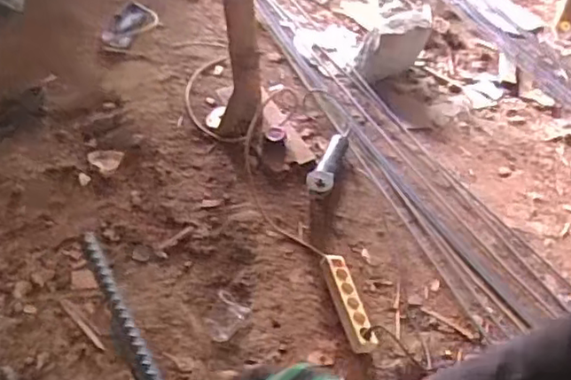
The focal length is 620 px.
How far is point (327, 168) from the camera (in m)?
1.742
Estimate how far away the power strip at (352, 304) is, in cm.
153.8
